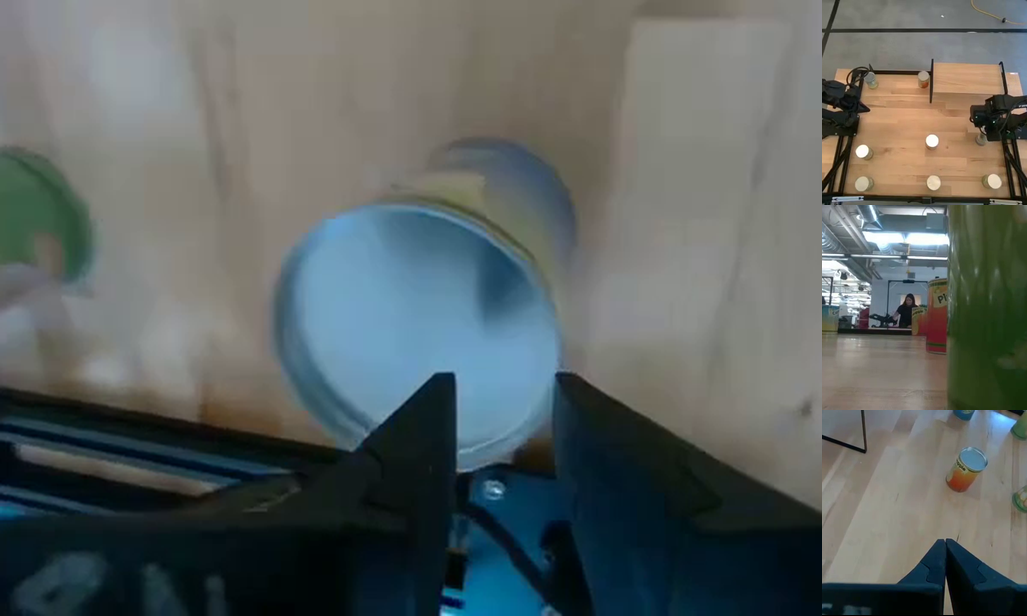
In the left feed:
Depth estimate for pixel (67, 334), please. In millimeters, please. About 295 mm
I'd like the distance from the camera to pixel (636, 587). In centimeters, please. About 6.6 cm
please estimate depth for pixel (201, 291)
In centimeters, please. About 25.8 cm
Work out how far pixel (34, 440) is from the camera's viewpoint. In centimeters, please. About 30.8 cm
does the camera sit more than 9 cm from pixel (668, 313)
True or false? True
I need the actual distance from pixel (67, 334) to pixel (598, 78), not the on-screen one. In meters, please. About 0.280 m
